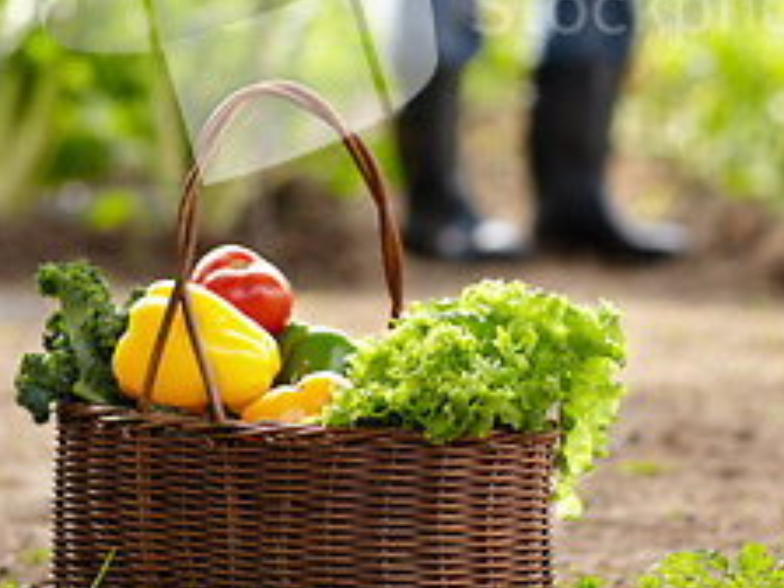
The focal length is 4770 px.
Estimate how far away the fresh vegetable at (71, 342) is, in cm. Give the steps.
Endpoints: (45, 264), (45, 423)
Real size ≈ 14.1 cm
Size in the image = 423 − 264 = 159 px
Depth = focal length × real size ÷ size in the image = 4770 × 14.1 ÷ 159 = 423.0 cm
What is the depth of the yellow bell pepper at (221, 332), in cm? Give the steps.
Endpoints: (111, 361), (280, 361)
Real size ≈ 14.7 cm
Size in the image = 280 − 111 = 169 px
Depth = focal length × real size ÷ size in the image = 4770 × 14.7 ÷ 169 = 414.9 cm
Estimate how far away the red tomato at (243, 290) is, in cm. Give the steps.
Endpoints: (200, 260), (290, 321)
Real size ≈ 10.2 cm
Size in the image = √((290 − 200)² + (321 − 260)²) = 109 px
Depth = focal length × real size ÷ size in the image = 4770 × 10.2 ÷ 109 = 446.4 cm
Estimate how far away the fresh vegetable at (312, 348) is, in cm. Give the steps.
Endpoints: (279, 347), (355, 347)
Real size ≈ 7.0 cm
Size in the image = 355 − 279 = 76 px
Depth = focal length × real size ÷ size in the image = 4770 × 7.0 ÷ 76 = 439.3 cm
